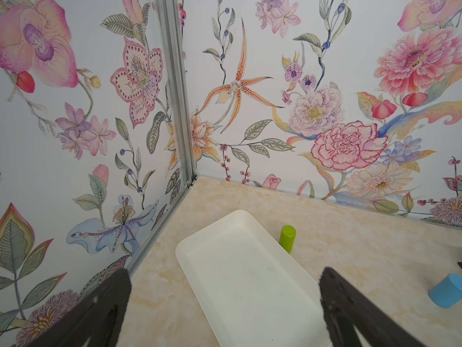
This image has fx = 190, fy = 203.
How much more forward travel do the fingers need to be level with the green cylinder near (288, 239)? Answer: 23.5 cm.
Must the end effector translate rightward to align with the green cylinder near (288, 239)? (Y/N) Answer: Y.
